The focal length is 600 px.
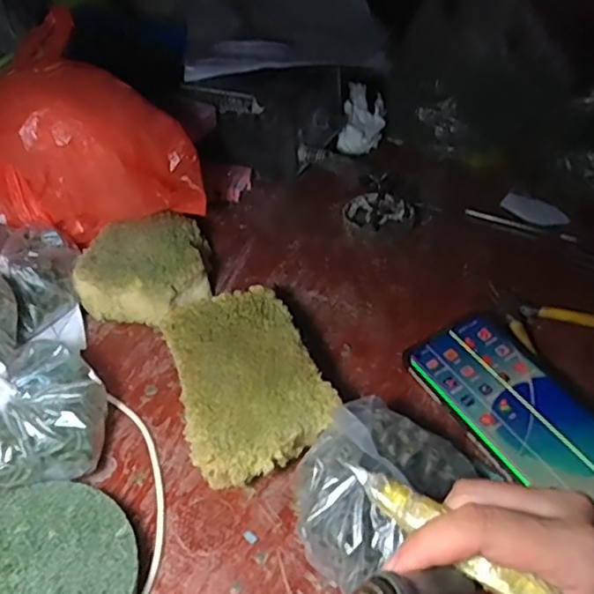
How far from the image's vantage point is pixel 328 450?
1.150 ft

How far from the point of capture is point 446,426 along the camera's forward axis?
41.4 centimetres

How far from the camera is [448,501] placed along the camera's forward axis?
0.277m

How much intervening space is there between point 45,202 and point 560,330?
0.427 metres

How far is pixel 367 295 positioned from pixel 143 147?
0.721 feet

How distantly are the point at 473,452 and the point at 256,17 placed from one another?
2.109 feet

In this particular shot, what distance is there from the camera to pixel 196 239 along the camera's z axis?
514mm

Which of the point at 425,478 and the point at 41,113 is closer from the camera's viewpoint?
the point at 425,478

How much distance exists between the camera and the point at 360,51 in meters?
0.695

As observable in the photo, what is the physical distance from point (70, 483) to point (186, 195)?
255 millimetres

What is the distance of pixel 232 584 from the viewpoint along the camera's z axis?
1.100 ft

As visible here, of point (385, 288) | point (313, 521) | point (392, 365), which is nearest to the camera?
point (313, 521)

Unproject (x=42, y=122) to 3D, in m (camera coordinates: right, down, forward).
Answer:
(-0.174, -0.119, 0.411)

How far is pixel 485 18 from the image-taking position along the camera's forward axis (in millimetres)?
615

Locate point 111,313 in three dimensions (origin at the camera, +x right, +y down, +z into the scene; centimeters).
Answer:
(-15.0, 1.3, 48.2)

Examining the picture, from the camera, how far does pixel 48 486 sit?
0.351 m

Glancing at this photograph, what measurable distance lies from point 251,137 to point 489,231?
10.19 inches

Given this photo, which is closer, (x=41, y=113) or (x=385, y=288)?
(x=41, y=113)

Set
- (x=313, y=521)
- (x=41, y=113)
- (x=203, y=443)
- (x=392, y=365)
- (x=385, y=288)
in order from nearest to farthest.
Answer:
1. (x=313, y=521)
2. (x=203, y=443)
3. (x=41, y=113)
4. (x=392, y=365)
5. (x=385, y=288)

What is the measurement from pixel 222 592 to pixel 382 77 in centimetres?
56.0

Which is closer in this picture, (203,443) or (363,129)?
(203,443)

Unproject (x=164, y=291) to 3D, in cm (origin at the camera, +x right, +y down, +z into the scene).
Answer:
(-10.2, -0.4, 46.1)

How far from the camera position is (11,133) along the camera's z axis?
0.416 m
